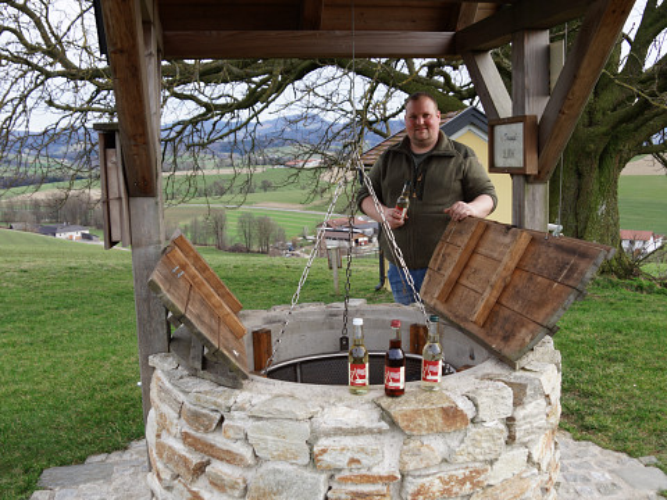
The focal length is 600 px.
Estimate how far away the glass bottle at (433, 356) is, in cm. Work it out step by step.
Opposite edges: (434, 315), (431, 390)
Real span: about 32.6 cm
Span in the image = sqrt((434 - 431)^2 + (390 - 315)^2) = 75 px
Depth = focal length * real span / span in the image = 600 * 32.6 / 75 = 260.8 cm
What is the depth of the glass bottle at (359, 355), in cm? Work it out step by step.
Opposite edges: (359, 317), (358, 394)
Real span: about 32.9 cm
Span in the image = sqrt((359 - 358)^2 + (394 - 317)^2) = 77 px
Depth = focal length * real span / span in the image = 600 * 32.9 / 77 = 256.4 cm
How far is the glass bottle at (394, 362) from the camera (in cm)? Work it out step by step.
Opposite edges: (395, 319), (394, 397)
Real span: about 32.4 cm
Span in the image = sqrt((395 - 394)^2 + (397 - 319)^2) = 78 px
Depth = focal length * real span / span in the image = 600 * 32.4 / 78 = 249.2 cm
